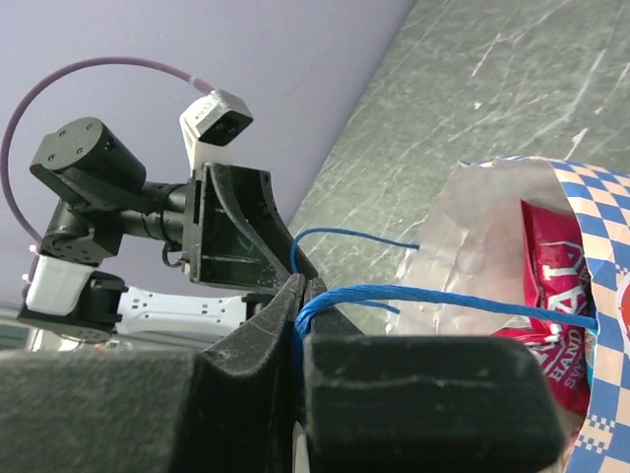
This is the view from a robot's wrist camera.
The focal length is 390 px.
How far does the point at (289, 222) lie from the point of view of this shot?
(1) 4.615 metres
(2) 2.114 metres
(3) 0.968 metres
(3)
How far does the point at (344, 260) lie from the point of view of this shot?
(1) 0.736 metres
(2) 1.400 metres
(1)
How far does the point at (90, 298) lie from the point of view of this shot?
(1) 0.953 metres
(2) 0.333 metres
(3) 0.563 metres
(3)
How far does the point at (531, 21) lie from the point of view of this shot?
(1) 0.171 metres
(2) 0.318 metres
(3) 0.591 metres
(3)
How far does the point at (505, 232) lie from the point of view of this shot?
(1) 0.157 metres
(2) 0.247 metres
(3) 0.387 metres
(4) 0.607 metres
(3)
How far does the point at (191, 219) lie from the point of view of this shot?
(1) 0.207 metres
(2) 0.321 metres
(2)
